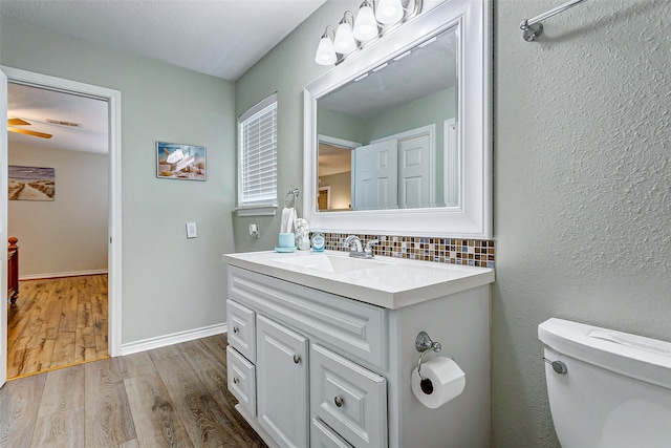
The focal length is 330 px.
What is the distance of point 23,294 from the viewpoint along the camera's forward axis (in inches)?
173

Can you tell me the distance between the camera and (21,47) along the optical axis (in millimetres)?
2129

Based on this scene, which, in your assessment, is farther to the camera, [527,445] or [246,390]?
[246,390]

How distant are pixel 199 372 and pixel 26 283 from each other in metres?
4.88

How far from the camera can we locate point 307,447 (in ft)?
3.83

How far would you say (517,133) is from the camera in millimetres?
1112

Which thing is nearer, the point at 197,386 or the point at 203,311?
the point at 197,386

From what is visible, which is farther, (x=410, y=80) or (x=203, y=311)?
(x=203, y=311)

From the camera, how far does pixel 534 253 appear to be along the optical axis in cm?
107

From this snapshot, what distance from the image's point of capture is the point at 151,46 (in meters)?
2.42

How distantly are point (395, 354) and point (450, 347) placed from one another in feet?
0.82

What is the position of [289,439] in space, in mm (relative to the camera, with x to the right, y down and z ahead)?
(-176, 831, 1263)

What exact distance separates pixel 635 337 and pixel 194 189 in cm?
289

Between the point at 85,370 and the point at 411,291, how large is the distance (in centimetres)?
246

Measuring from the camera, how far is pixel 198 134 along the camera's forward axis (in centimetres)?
285

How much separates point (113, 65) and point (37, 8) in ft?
1.66

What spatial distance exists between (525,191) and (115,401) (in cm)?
231

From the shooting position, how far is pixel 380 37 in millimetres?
1588

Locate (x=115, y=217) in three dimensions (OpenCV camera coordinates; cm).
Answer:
(-165, -5, 246)

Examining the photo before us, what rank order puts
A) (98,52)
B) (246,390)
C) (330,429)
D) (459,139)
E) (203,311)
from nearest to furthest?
(330,429) < (459,139) < (246,390) < (98,52) < (203,311)

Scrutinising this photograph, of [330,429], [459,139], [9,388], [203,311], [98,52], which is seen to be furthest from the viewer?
[203,311]

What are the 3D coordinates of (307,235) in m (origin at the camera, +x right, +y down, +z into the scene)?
(-0.17, 0.07, 2.02)

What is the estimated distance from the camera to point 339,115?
1.87m
